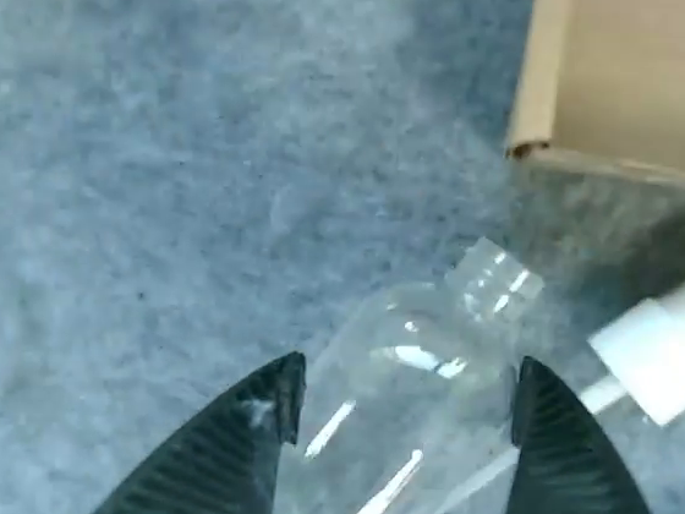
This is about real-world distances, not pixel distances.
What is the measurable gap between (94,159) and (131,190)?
0.014m

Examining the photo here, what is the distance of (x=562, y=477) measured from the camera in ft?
0.279

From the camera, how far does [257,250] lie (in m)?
0.151

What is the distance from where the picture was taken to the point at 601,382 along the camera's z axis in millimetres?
121

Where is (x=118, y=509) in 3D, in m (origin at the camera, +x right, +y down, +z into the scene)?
(-0.032, 0.036, 0.079)

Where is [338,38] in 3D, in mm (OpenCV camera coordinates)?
(-1, -54, 138)

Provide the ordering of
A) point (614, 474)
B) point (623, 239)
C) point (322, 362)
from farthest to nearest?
point (322, 362), point (623, 239), point (614, 474)

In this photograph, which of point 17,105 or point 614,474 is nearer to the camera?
point 614,474

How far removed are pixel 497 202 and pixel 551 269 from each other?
21 mm

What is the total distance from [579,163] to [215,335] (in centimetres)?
10.6

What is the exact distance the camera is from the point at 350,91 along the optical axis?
0.138 m

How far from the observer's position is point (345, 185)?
142mm

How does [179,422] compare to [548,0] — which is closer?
[548,0]

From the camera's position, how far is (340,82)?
0.139 meters

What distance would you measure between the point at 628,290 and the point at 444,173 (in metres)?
0.051

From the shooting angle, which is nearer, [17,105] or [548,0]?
[548,0]

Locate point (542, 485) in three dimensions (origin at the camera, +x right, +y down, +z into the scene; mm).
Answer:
(31, 35, 84)

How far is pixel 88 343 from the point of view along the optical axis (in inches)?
6.67

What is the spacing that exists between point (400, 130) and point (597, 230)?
5.2 centimetres

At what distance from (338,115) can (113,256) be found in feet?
0.256

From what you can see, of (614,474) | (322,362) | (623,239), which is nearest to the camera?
(614,474)

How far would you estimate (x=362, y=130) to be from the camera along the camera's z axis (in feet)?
0.456

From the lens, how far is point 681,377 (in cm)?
10.5
